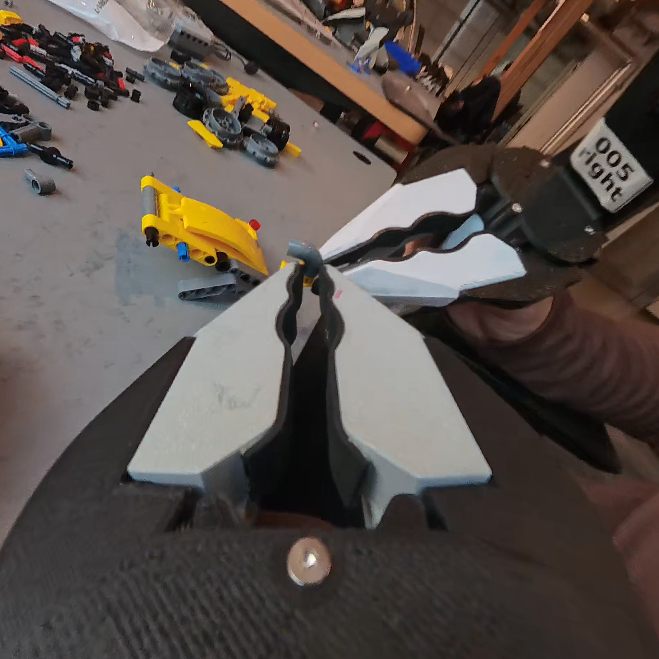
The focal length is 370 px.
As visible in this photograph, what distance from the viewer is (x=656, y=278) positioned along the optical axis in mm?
4627

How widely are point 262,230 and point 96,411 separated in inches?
7.10

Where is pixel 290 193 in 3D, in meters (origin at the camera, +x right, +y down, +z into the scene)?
(-0.040, -0.133, 0.348)

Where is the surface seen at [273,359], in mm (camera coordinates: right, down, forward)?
(-14, 7, 89)

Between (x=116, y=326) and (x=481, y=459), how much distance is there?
153 mm

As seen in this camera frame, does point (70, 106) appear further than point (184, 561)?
Yes

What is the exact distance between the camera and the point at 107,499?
61 millimetres

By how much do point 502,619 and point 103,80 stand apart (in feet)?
1.294

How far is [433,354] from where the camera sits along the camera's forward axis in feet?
0.303

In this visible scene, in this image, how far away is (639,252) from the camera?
4787 millimetres

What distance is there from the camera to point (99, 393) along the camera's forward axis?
0.455ft

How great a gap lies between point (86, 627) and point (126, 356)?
12.6 cm

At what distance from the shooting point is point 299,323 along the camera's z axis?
23.1 centimetres

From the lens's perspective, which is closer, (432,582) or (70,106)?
(432,582)

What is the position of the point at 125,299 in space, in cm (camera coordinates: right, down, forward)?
(-9.8, -1.5, 17.1)

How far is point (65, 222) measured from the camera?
7.03 inches

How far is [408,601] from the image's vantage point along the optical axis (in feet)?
0.162

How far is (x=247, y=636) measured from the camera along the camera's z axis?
1.81 inches

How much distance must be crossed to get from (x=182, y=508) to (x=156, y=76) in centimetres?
41.7

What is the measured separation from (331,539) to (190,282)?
16.2cm
